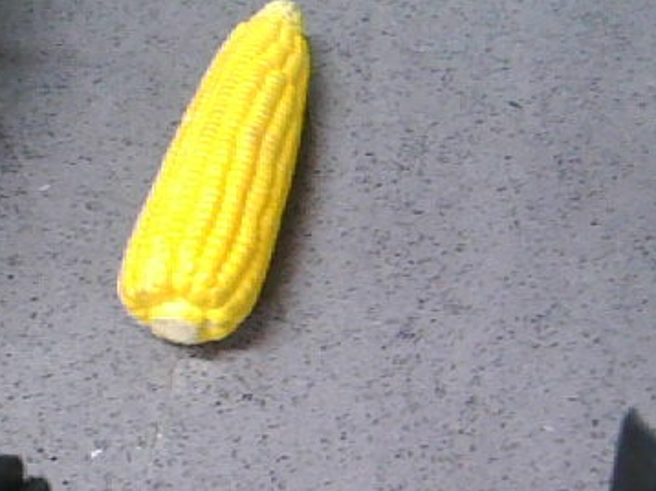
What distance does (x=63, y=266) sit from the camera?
36.6cm

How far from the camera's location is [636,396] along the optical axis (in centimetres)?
31.7

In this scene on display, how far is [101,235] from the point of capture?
1.232 ft

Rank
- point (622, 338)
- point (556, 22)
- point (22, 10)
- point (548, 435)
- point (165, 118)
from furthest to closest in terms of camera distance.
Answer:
point (22, 10), point (556, 22), point (165, 118), point (622, 338), point (548, 435)

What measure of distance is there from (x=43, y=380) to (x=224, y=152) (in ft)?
0.355

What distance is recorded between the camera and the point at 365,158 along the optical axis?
15.60 inches

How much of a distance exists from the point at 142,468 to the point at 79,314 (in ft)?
0.241

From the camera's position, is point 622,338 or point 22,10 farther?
point 22,10

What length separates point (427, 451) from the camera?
0.307m

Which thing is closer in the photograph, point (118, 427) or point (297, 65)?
point (118, 427)

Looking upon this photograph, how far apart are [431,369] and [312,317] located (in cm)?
5.0

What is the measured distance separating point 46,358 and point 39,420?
27 millimetres

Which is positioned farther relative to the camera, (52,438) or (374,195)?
(374,195)

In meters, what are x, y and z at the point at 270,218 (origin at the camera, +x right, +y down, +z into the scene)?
(-0.022, -0.010, 0.337)

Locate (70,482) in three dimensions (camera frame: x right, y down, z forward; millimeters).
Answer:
(-88, 81, 306)

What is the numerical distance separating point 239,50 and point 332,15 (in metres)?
0.097

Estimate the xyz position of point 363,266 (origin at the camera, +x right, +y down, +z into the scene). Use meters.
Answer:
(0.014, 0.008, 0.358)

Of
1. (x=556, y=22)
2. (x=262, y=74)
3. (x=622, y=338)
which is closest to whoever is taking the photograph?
(x=622, y=338)

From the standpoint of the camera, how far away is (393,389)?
32.3 centimetres

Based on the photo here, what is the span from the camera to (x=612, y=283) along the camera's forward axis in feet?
1.141

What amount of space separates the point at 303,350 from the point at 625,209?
14.4cm

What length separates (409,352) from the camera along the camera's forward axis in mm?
332

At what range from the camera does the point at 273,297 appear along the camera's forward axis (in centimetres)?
35.1
